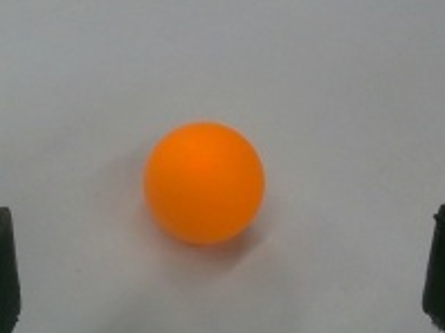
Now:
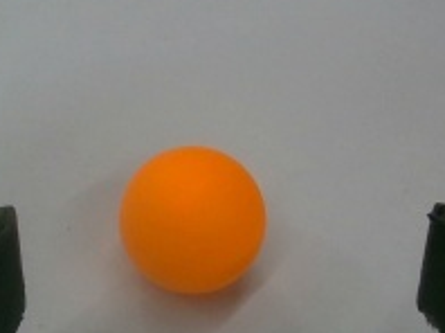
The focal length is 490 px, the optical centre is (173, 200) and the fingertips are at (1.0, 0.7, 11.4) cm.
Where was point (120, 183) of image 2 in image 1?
[141, 155]
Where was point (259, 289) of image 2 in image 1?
[259, 245]
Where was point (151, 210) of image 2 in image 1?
[171, 175]
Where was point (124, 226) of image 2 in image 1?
[148, 188]
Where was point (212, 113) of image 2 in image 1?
[215, 104]
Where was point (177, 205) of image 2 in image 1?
[193, 168]
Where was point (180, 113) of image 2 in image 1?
[188, 104]
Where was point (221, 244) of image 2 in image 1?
[229, 199]
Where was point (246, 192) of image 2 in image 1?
[249, 161]
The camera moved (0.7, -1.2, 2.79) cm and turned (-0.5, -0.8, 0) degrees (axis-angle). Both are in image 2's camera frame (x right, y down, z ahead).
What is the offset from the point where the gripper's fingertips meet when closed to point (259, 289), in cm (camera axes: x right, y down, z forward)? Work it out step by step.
In image 1: (259, 245)
Lens distortion: small
Corrected for the turn = (259, 245) rotated by (0.5, 0.8, 0) degrees = (266, 241)
Shift in y = 241 - 289 = -48 px
Pixels from centre = 241 - 200 = 41 px
Depth = (focal length · move down - pixels from centre · move ahead) / shift = (490 · (-1.2) - 41 · 2.79) / (-48) = (-588 - 114.39) / (-48) = -702.39 / (-48) = 14.6 cm
Right of the camera = (x - centre x) · depth / focal length = (259 - 173) · 14.6 / 490 = 2.6 cm
Down from the camera = (y - centre y) · depth / focal length = (289 - 200) · 14.6 / 490 = 2.7 cm
Offset = (right, down, depth) - fingertips = (2.6, 2.7, 14.6) - (1.0, 0.7, 11.4) = (1.6, 2.0, 3.2) cm
Would closing now pinch that exact spot? no
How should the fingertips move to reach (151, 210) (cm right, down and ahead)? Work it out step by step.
In image 1: (171, 175)
Lens distortion: small
Corrected for the turn = (171, 175) rotated by (0.5, 0.8, 0) degrees = (178, 171)
Shift in y = 171 - 210 = -39 px
Pixels from centre = 171 - 200 = -29 px
Depth = (focal length · move down - pixels from centre · move ahead) / shift = (490 · (-1.2) - (-29) · 2.79) / (-39) = (-588 - (-80.91)) / (-39) = -507.09 / (-39) = 13.0 cm
Right of the camera = (x - centre x) · depth / focal length = (151 - 173) · 13.0 / 490 = -0.6 cm
Down from the camera = (y - centre y) · depth / focal length = (210 - 200) · 13.0 / 490 = 0.3 cm
Offset = (right, down, depth) - fingertips = (-0.6, 0.3, 13.0) - (1.0, 0.7, 11.4) = (-1.6, -0.4, 1.6) cm
Would closing now pinch that exact spot? no
